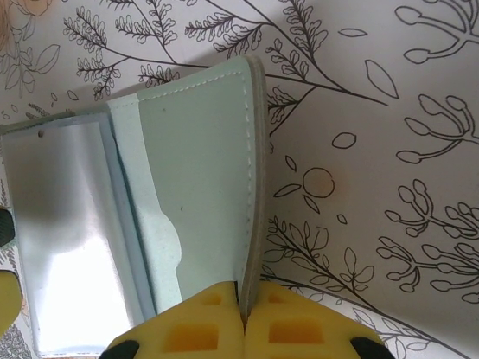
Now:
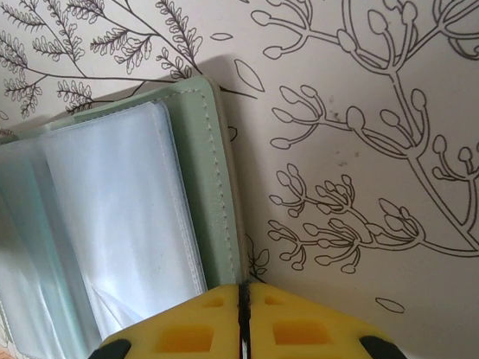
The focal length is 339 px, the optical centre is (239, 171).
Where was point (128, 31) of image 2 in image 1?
[234, 17]
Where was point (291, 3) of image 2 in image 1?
[452, 0]
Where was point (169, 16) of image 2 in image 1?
[289, 4]
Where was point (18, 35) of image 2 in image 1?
[99, 12]
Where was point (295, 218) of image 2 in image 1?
[413, 237]
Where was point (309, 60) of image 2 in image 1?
[462, 69]
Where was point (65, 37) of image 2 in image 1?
[155, 18]
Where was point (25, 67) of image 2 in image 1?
[104, 46]
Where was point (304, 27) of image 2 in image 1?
[464, 30]
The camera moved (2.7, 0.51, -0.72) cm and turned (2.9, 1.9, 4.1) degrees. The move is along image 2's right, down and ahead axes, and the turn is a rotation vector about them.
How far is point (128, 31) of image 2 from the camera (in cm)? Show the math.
Same point in image 1: (234, 17)
Lens distortion: small
Without the rotation = (234, 17) rotated by (-2.9, -1.9, -4.1) degrees = (213, 38)
Parallax in x = 213 - 128 = 85 px
Pixels from centre = 213 - 239 = -26 px
Depth = (focal length * move right - pixels from centre * move ahead) / parallax = (339 * 2.7 - (-26) * (-0.72)) / 85 = (915.3 - 18.72) / 85 = 896.58 / 85 = 10.5 cm
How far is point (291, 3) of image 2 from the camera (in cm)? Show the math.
Same point in image 1: (452, 0)
Lens distortion: small
Without the rotation = (452, 0) rotated by (-2.9, -1.9, -4.1) degrees = (420, 10)
Parallax in x = 420 - 291 = 129 px
Pixels from centre = 420 - 239 = 181 px
Depth = (focal length * move right - pixels from centre * move ahead) / parallax = (339 * 2.7 - 181 * (-0.72)) / 129 = (915.3 - (-130.32)) / 129 = 1045.62 / 129 = 8.1 cm
